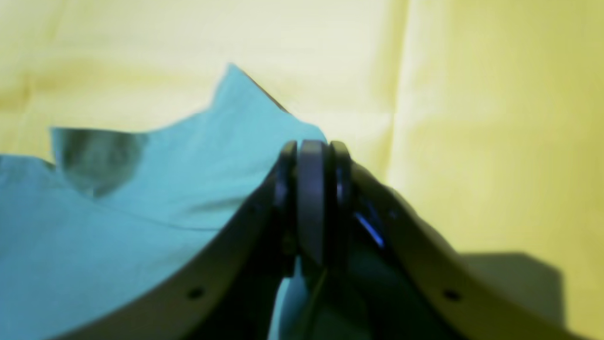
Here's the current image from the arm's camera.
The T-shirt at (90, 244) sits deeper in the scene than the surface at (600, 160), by 4.1 cm.
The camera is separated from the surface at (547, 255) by 14.6 cm.
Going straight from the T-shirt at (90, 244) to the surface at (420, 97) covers 20.9 cm.
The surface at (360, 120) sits 18.2 cm from the camera.
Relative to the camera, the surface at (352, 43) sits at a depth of 19.7 cm.
